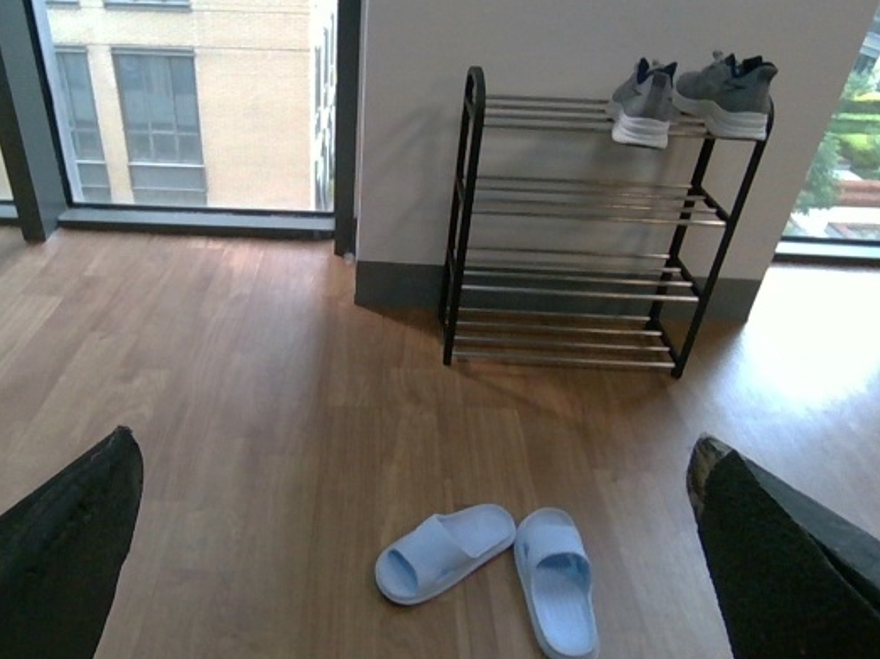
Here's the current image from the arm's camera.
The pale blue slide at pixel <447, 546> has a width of 0.084 m.
